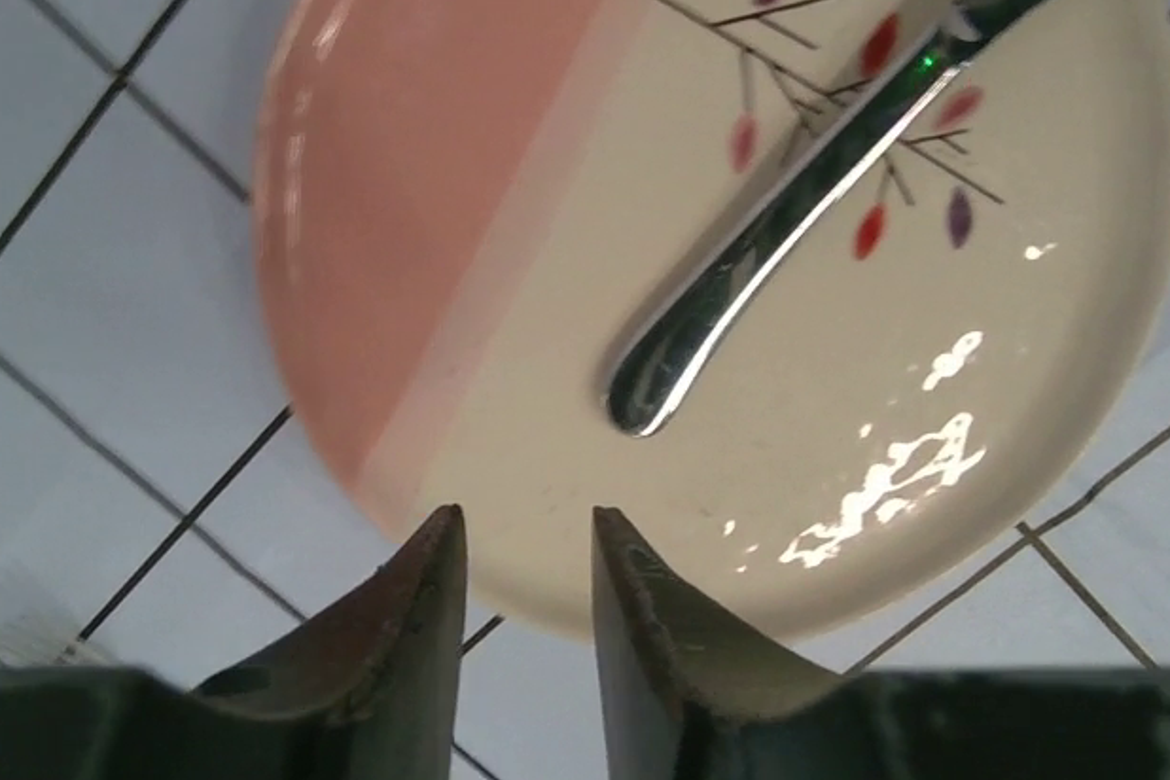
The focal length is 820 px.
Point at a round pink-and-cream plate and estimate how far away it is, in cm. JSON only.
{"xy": [529, 124], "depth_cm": 18.6}
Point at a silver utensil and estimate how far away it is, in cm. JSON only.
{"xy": [669, 354], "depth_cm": 19.8}
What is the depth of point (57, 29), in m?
0.192
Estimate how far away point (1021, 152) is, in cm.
18.2
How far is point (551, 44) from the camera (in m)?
0.181
